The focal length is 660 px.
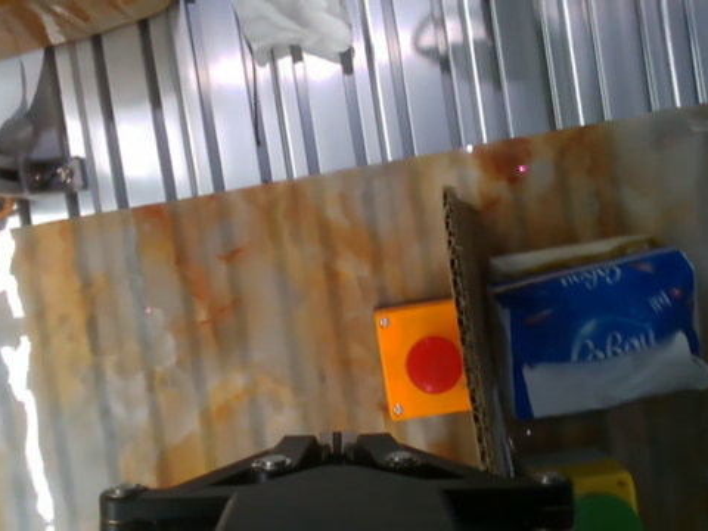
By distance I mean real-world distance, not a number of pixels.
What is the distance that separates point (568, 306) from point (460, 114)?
0.602 feet

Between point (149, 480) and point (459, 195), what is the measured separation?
1.135ft

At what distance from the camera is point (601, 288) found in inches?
18.60

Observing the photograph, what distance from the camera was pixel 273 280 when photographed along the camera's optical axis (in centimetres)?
54.9

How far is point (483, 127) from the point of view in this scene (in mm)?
549

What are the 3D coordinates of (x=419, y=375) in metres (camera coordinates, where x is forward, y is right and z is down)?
(0.466, 0.046, 0.077)

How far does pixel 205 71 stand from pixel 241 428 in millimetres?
295

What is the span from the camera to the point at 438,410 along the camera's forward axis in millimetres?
486

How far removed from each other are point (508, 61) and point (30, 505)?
536mm

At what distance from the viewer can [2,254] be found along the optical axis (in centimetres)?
54.7

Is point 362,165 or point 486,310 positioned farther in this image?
point 362,165

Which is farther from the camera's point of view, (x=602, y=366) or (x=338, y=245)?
(x=338, y=245)

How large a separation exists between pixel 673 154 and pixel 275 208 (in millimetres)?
328

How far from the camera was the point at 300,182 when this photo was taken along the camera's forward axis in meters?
0.55

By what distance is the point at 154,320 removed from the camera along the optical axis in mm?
549

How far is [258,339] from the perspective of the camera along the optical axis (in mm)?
549

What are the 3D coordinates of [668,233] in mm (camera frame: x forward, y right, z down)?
(548, 257, -26)

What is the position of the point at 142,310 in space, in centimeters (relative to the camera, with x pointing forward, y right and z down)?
(54.9, -17.4, 3.7)

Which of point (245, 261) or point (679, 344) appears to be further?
point (245, 261)

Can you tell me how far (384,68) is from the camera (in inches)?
21.57

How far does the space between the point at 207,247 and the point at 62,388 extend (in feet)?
0.54
